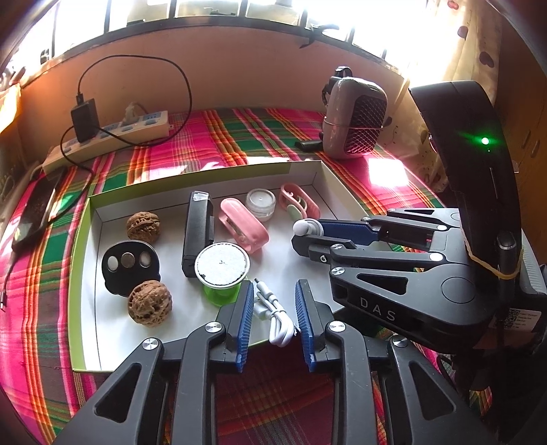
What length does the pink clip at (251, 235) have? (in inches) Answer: It measures roughly 1.9 inches.
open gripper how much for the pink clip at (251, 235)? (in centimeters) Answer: About 2.3 centimeters.
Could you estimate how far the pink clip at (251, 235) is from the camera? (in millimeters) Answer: About 155 millimeters from the camera.
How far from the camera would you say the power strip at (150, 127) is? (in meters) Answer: It's roughly 0.257 meters from the lens.
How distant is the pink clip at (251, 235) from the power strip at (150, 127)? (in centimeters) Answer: My estimate is 26.0 centimeters.
